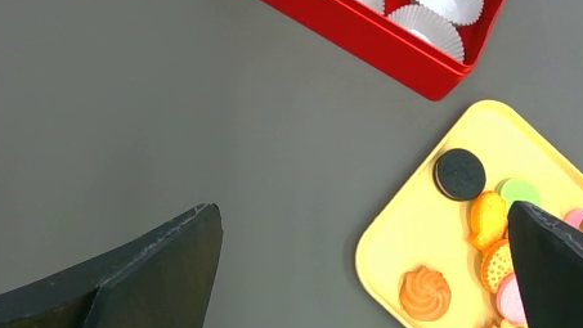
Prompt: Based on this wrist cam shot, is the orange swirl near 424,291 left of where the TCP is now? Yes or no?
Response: no

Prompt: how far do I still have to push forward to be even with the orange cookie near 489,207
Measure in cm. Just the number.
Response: 15.2

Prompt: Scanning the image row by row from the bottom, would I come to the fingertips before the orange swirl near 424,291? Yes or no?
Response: no

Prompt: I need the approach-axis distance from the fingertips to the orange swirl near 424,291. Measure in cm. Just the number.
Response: 8.5

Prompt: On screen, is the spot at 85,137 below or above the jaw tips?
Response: above

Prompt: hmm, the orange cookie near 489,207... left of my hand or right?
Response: right

